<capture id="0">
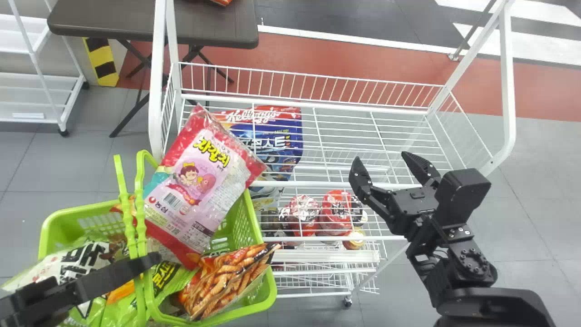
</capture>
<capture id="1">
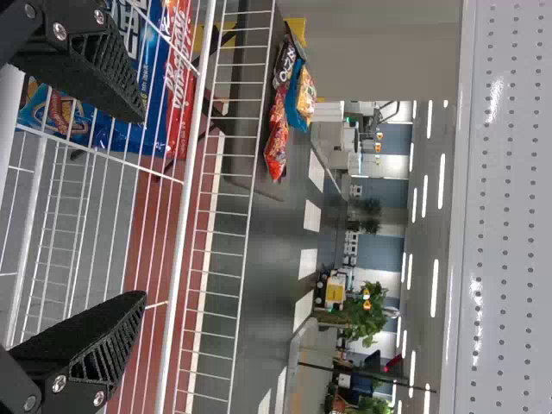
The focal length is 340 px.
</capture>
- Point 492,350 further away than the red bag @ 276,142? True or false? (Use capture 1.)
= False.
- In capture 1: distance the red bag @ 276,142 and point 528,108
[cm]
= 97.0
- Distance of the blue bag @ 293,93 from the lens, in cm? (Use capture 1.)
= 145.3
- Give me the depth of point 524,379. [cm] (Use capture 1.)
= 34.7
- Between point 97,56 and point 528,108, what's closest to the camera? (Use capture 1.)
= point 97,56
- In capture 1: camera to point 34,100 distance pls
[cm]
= 39.0
